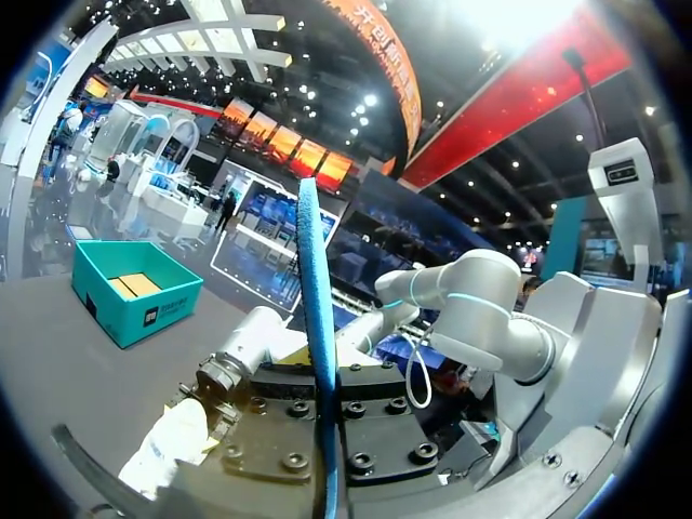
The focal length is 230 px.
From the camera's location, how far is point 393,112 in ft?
13.842

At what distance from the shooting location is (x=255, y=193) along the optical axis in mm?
5605

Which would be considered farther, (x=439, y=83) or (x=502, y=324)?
(x=439, y=83)

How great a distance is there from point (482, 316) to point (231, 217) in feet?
19.989

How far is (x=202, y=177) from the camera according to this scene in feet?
17.070

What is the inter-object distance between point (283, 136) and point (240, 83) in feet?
7.509

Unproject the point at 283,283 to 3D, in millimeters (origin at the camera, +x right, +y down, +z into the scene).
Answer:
(-1135, 515, 4632)

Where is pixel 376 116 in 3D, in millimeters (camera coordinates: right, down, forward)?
(899, -3373, 4612)

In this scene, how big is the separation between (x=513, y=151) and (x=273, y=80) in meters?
6.136

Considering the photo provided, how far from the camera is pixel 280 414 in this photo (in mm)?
63

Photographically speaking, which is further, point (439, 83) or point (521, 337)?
point (439, 83)

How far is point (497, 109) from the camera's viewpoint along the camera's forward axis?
2.659m

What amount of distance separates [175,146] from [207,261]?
3708 millimetres

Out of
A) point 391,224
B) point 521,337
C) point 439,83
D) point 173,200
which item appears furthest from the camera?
point 173,200

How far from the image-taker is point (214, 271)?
355.8 centimetres

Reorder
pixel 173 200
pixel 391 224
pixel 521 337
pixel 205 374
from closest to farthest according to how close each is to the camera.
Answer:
pixel 521 337 → pixel 205 374 → pixel 391 224 → pixel 173 200

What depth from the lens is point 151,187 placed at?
11.836 feet

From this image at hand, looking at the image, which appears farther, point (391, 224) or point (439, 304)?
point (391, 224)

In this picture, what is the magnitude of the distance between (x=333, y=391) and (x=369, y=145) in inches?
262.26

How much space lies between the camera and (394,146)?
5.290 m

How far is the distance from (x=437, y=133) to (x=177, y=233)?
5797mm

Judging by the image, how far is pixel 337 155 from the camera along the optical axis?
604.2cm

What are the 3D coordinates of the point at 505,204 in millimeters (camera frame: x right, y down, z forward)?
(4628, -1500, 4998)
